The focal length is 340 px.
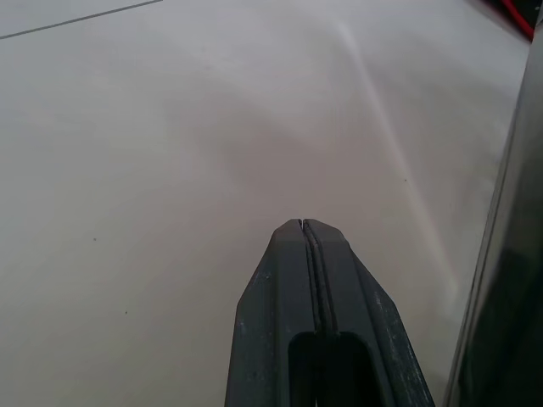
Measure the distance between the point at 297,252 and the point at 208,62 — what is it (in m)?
0.113

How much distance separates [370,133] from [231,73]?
71 mm

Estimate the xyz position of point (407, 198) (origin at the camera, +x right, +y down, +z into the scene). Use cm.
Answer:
(5.8, -0.2, 14.1)

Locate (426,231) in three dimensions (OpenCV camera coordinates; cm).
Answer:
(6.2, 1.1, 13.3)

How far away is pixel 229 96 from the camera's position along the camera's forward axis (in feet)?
0.467

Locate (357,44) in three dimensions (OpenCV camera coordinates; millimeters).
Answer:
(53, -99, 205)

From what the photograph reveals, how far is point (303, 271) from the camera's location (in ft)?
0.223

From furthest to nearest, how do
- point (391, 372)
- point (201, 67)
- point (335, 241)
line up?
point (201, 67) > point (335, 241) > point (391, 372)

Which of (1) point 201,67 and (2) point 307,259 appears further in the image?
(1) point 201,67

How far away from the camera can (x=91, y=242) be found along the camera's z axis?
9.3cm

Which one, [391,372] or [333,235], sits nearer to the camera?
[391,372]

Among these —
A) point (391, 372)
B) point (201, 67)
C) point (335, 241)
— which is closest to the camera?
point (391, 372)

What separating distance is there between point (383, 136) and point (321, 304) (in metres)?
0.121

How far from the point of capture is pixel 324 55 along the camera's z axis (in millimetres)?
185

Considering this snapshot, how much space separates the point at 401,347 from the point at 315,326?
0.051 feet

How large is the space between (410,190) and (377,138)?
0.100ft

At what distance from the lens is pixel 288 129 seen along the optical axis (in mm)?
142

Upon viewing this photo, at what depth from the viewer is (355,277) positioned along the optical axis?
68mm

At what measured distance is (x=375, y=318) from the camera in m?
0.062

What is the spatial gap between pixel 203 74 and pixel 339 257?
10.9 centimetres

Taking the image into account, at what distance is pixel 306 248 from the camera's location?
0.242 feet

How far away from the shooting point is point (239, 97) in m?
0.144
